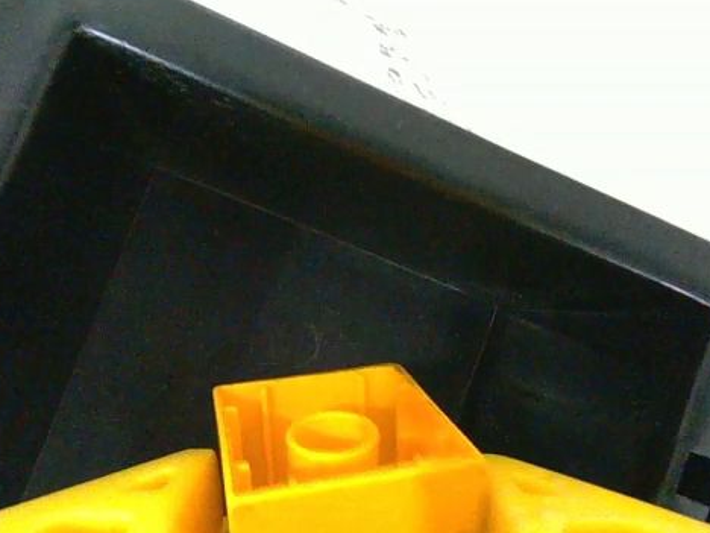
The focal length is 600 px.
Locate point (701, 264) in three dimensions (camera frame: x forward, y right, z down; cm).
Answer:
(9.1, 5.3, 0.0)

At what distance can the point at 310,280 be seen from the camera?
0.155m

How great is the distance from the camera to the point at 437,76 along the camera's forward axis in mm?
168

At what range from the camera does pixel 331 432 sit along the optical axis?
9.8 cm

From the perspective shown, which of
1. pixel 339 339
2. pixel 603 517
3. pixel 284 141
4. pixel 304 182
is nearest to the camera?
pixel 603 517

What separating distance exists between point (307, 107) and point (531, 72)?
0.115 meters

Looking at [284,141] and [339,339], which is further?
[339,339]

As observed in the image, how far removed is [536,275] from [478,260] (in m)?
0.012

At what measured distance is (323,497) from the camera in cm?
7.6

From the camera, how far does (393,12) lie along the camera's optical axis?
167 mm

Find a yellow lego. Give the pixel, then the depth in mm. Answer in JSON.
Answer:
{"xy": [348, 500], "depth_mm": 76}

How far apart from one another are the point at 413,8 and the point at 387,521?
0.456 feet

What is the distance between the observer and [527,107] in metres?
0.173

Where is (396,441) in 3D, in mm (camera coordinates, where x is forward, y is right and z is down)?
(110, 8, 33)

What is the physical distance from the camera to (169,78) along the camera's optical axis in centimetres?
8.0

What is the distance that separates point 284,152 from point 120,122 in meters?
0.033

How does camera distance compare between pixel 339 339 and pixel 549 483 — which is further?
pixel 339 339

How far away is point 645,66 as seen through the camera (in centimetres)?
18.2
